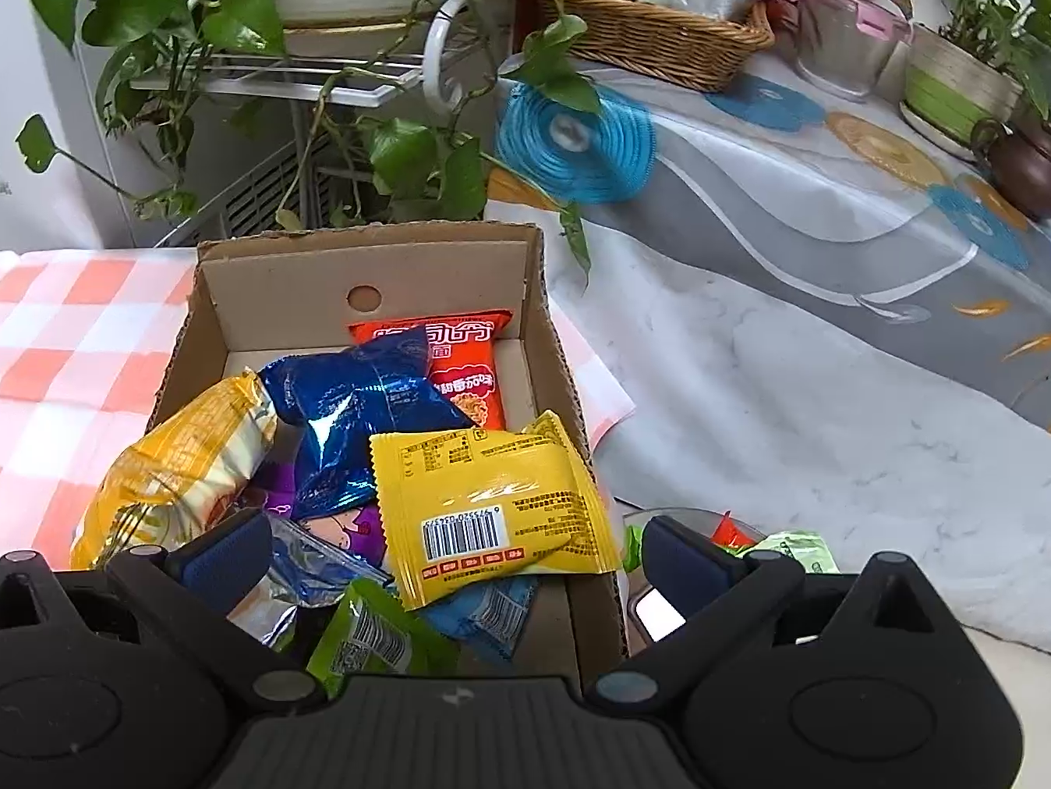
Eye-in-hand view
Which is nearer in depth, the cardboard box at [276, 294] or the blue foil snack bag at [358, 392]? Should be the blue foil snack bag.
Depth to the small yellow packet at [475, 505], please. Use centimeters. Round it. The camera is 20 centimeters from the small yellow packet at [475, 505].
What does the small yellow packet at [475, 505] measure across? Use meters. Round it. About 0.08 meters across.
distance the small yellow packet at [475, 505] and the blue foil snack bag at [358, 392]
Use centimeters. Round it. Just about 7 centimeters.
